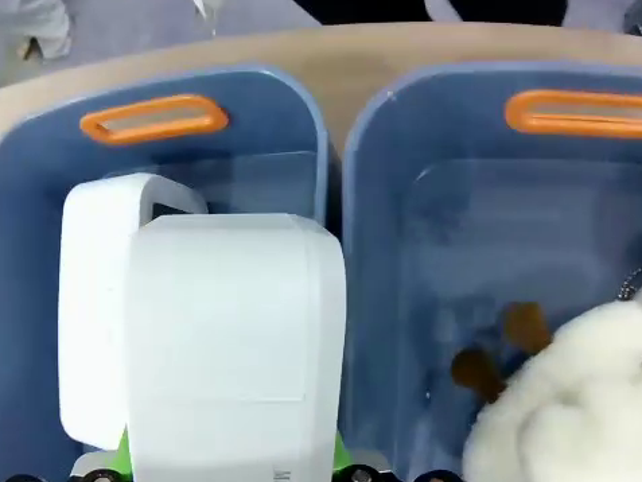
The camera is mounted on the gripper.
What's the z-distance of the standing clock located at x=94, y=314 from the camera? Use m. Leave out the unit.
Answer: 0.201
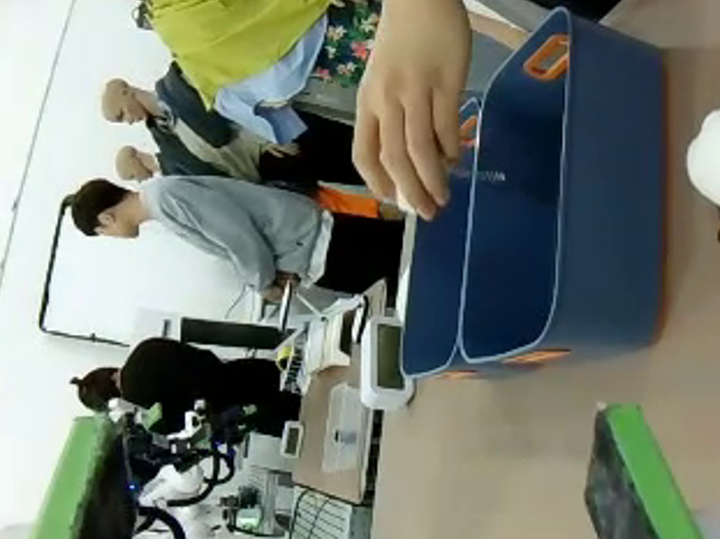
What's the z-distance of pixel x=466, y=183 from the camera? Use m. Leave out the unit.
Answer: 0.916
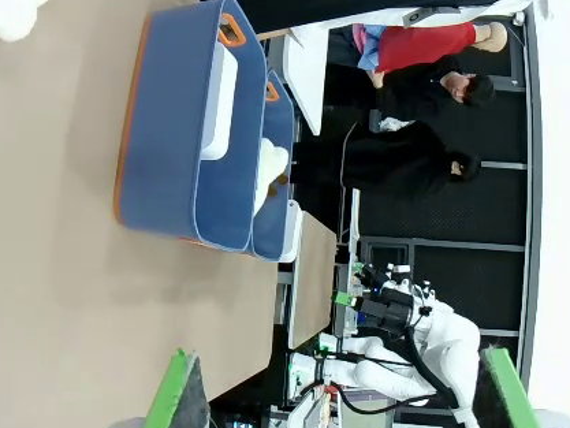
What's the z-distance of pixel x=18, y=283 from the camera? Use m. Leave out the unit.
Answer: 0.356
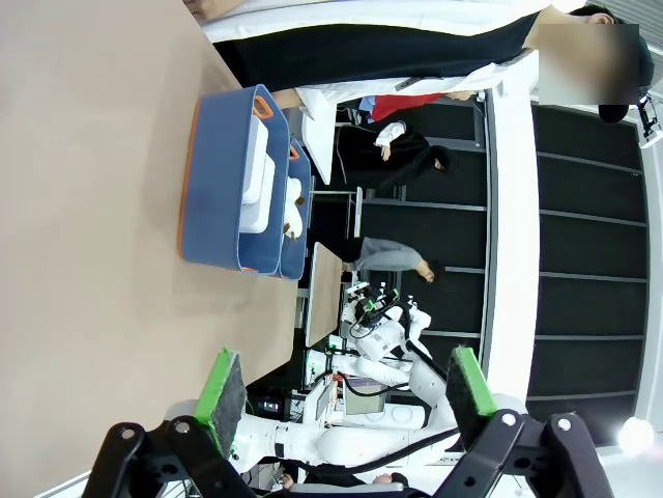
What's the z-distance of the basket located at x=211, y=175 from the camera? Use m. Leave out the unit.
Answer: 0.479
